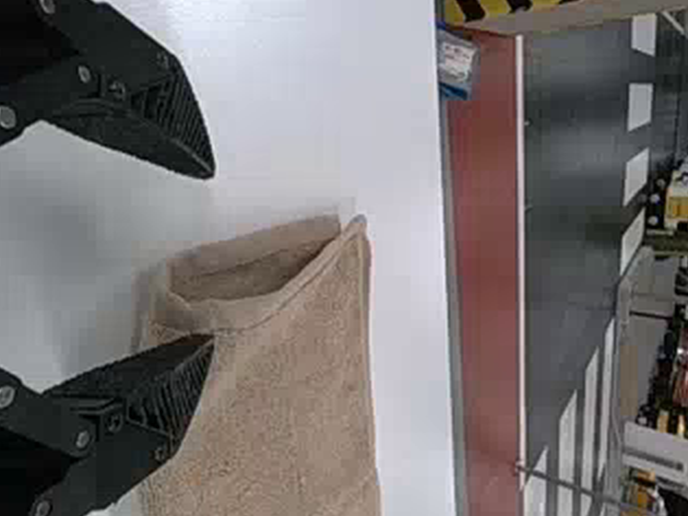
(1) Going by depth from the camera, is pixel x=472, y=53 the nearer one relative to pixel x=547, y=447?
Solution: Yes.
(2) Could you work out the distance between pixel x=490, y=25 and pixel x=472, y=53?
Solution: About 0.48 meters.
(3) I want to know how far pixel x=488, y=287 is from the camera.
Solution: About 2.58 meters.
(4) What's the range from the camera to pixel x=479, y=471?
Solution: About 2.73 meters.
(5) Could you check which is nearer to the camera, pixel x=490, y=25 or pixel x=433, y=176?
Solution: Pixel x=433, y=176.
(6) How much distance separates the camera from pixel x=99, y=160?
Solution: About 0.25 meters.
(7) Using depth, how far is pixel x=488, y=287 from pixel x=479, y=471?
Solution: About 1.11 meters.
(8) Distance from pixel x=433, y=176 to pixel x=547, y=447?
Solution: About 4.23 meters.
